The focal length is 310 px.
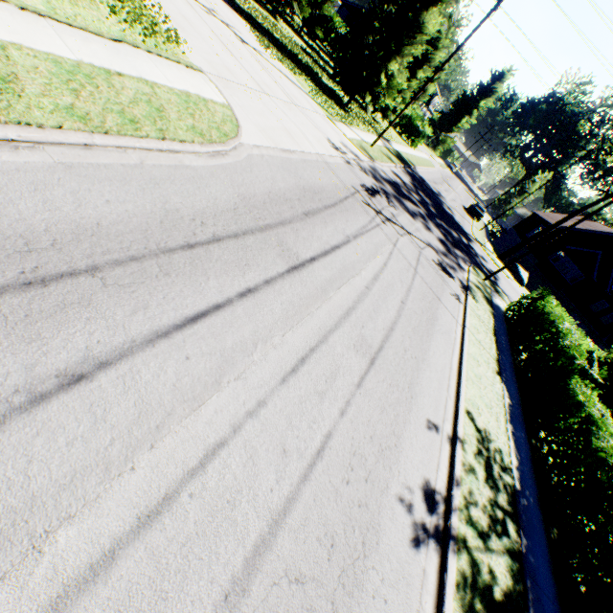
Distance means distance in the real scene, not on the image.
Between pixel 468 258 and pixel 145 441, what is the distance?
23664 mm

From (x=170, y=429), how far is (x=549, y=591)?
8.17 m

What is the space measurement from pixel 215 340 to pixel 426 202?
2366 cm

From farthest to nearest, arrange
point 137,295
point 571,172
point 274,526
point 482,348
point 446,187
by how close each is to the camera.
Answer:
1. point 571,172
2. point 446,187
3. point 482,348
4. point 137,295
5. point 274,526

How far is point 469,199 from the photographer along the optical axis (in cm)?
5959

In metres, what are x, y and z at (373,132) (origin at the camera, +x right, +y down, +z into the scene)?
(5.57, -14.53, 25.62)

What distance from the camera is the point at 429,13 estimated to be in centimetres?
1955

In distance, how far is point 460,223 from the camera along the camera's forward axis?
29766mm

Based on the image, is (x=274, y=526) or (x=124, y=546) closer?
(x=124, y=546)

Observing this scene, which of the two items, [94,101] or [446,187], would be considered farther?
[446,187]

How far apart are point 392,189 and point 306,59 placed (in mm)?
14946

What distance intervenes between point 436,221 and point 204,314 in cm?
2116

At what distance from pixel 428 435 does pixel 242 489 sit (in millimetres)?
4609

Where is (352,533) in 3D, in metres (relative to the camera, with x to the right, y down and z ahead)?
(0.63, 3.09, 4.16)

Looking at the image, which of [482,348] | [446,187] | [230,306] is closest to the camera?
[230,306]

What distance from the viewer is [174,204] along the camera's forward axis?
5.48 m

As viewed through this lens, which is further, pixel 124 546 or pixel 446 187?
pixel 446 187

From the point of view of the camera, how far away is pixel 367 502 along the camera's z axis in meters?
4.61

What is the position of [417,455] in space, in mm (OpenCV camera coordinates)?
(2163, 2912, 5992)

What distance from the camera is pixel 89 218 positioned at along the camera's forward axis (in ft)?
13.9

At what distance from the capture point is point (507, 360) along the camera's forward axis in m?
13.4

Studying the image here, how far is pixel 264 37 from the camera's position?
1870 cm

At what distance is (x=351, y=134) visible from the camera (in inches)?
749
